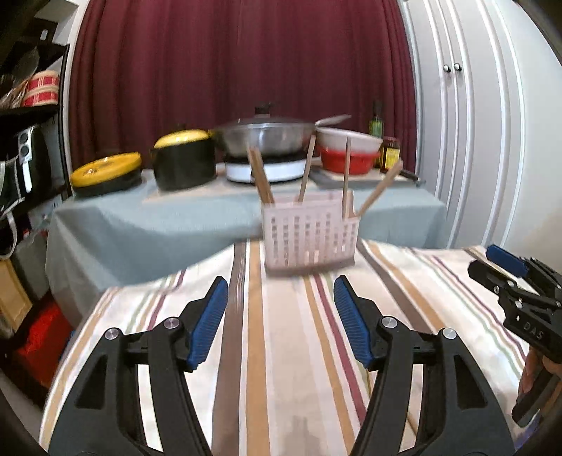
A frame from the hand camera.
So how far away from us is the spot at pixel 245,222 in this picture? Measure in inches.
approx. 20.4 inches
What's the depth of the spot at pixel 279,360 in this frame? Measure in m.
approx. 0.246 meters
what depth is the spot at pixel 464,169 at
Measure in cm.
approx. 62.1 centimeters
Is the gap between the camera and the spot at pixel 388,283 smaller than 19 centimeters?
no
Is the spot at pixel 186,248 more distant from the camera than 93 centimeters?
no
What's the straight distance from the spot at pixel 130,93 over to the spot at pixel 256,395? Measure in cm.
approx. 119.5 centimeters
